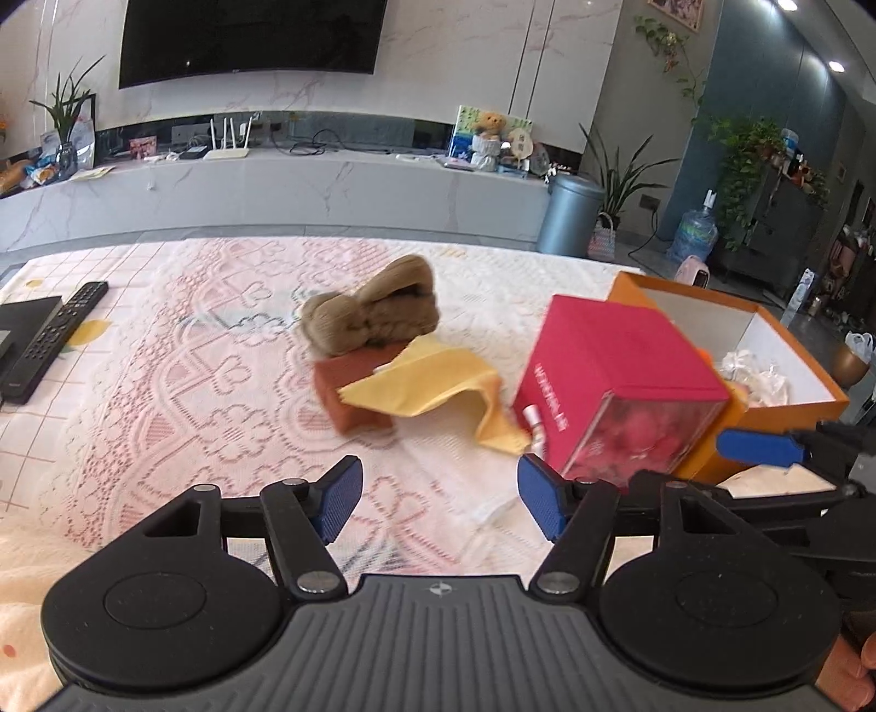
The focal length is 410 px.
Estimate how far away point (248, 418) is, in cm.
30.3
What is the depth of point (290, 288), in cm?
46.0
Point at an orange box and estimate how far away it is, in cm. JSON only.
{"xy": [716, 322], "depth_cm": 45.4}
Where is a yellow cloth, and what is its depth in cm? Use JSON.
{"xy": [430, 372], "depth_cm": 30.6}
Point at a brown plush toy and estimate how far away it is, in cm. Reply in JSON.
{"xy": [393, 307], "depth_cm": 34.9}
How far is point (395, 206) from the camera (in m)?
1.681
